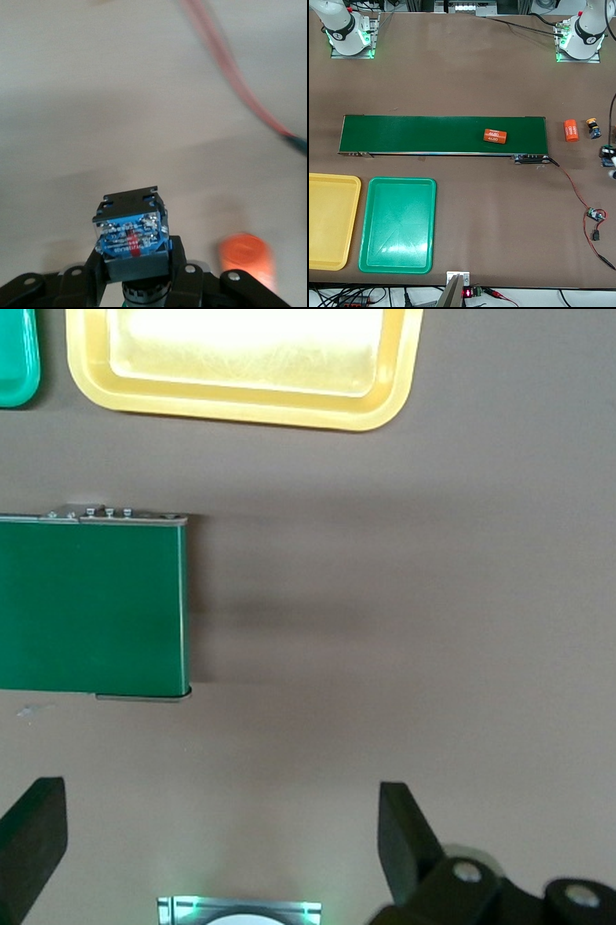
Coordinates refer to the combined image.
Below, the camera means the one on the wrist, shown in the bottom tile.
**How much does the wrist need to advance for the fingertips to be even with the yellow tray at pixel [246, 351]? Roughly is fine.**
Around 29 centimeters.

